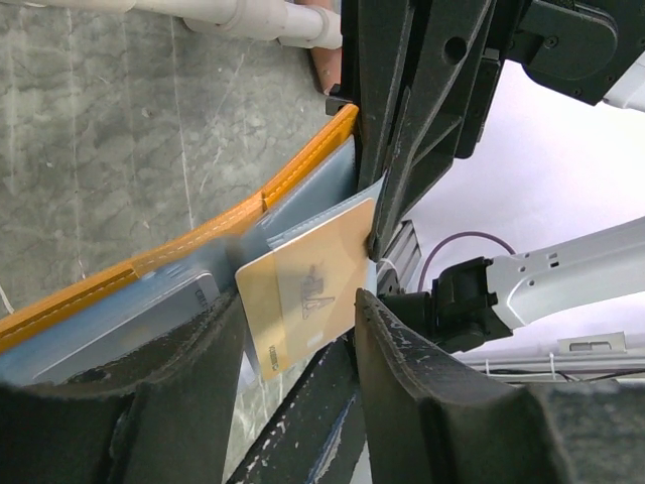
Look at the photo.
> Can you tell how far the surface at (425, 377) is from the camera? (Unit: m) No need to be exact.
0.07 m
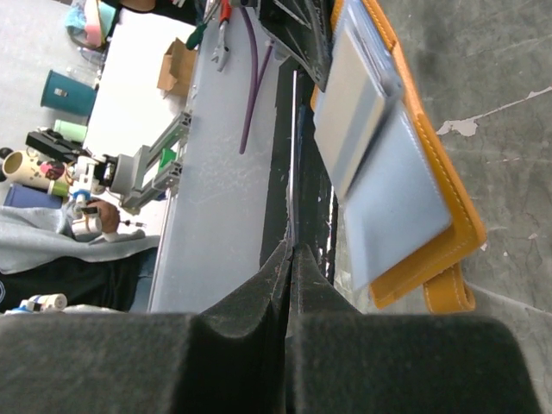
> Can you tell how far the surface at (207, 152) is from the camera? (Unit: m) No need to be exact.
0.69 m
